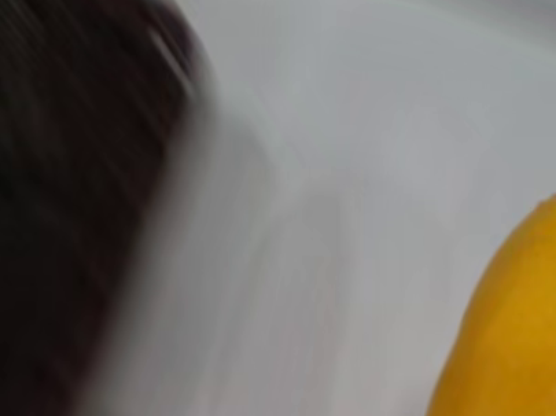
From this vantage point, how far off is pixel [434, 213]?
35.2 cm
Tell me the distance from the viewpoint to pixel [218, 352].
32.5 cm
How much further away from here is pixel [228, 61] than pixel [243, 387]?
4.8 cm
What distance separates pixel [356, 352] from the camera?
32.9 cm
What distance is pixel [183, 370] from the camera at?
32.2 cm
Can you measure pixel [218, 352] to pixel [272, 365]?
2.2 cm
Does pixel [272, 365] sit beyond the 60 cm mark from the camera?
no
